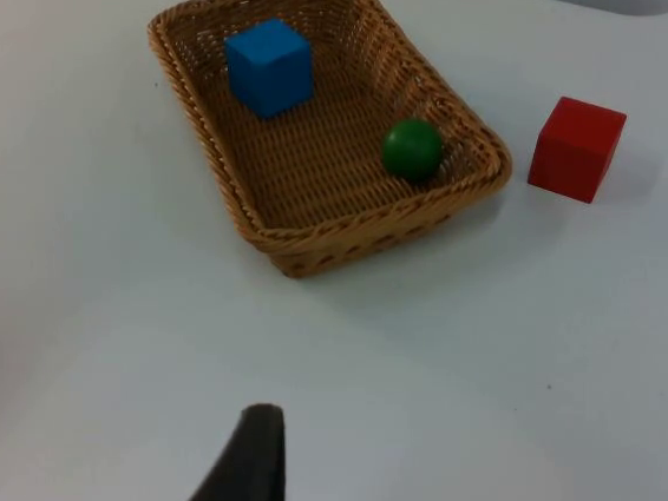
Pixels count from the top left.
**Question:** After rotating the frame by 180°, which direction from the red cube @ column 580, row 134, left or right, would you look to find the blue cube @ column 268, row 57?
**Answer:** right

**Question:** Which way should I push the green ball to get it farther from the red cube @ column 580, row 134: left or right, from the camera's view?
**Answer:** left

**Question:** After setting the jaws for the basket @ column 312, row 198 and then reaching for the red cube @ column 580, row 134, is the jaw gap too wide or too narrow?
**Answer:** too wide

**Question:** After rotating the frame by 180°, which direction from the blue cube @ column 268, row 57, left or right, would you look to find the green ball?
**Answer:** left

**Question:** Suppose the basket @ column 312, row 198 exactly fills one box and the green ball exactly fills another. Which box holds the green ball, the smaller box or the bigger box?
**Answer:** the smaller box

